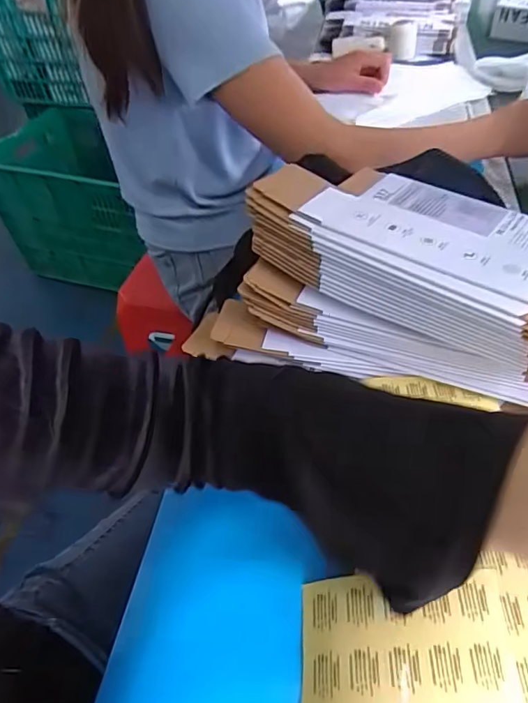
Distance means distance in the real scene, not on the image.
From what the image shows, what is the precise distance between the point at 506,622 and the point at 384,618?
0.237 feet

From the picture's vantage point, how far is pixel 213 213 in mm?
848

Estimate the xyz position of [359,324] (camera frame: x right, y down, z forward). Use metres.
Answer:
(0.082, -0.016, 0.393)

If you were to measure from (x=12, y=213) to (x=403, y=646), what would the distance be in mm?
1940

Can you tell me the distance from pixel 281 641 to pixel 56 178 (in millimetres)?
1666

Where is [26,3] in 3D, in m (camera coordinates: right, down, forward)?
(-0.740, -1.084, 1.929)

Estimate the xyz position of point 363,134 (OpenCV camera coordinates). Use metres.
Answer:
(0.136, -0.263, 0.663)

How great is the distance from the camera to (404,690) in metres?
0.221

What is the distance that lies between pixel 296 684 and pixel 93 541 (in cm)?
35.6

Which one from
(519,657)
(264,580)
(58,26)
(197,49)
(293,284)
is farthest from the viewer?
(58,26)

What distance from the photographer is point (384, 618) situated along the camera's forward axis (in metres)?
0.252

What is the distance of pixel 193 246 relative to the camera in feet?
2.877

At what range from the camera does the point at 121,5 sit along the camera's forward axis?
26.44 inches

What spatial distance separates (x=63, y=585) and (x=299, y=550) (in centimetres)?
31.8

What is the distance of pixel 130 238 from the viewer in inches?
68.04

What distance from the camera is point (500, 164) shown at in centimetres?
71.9

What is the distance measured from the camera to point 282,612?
11.03 inches

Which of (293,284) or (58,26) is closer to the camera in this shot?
(293,284)

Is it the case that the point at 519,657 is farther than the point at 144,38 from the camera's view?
No

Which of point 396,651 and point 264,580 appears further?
point 264,580

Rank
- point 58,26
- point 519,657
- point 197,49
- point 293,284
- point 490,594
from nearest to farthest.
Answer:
point 519,657 → point 490,594 → point 293,284 → point 197,49 → point 58,26

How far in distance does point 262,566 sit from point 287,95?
1.846ft

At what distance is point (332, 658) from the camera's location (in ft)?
0.810
